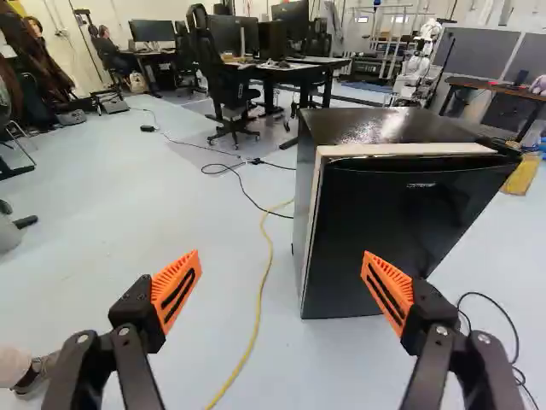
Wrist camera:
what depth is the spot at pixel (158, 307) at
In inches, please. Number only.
4.7
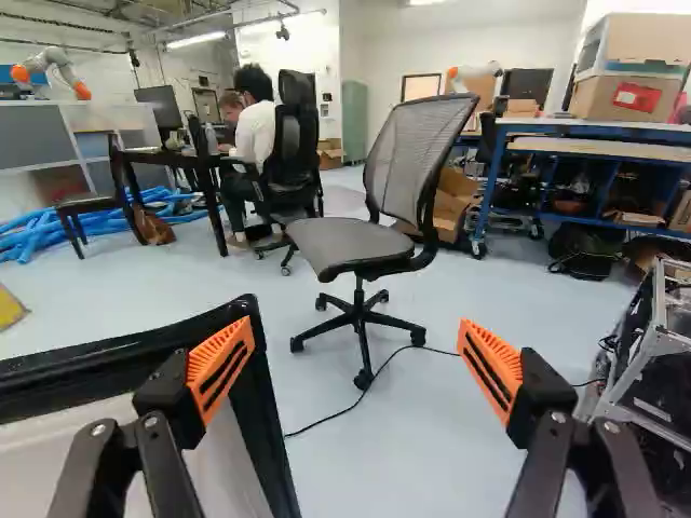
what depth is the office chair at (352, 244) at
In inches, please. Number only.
38.4
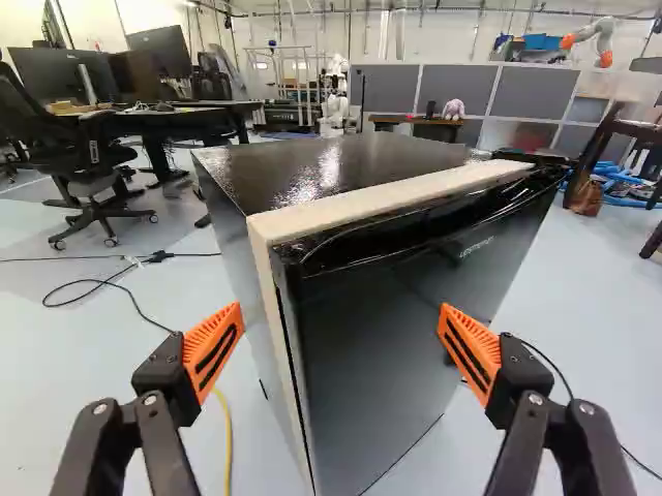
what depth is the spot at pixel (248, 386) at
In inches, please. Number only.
34.9
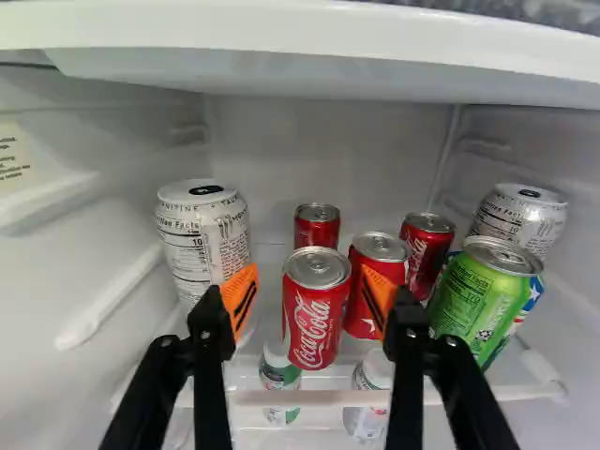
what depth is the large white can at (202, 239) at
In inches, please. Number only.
6.0
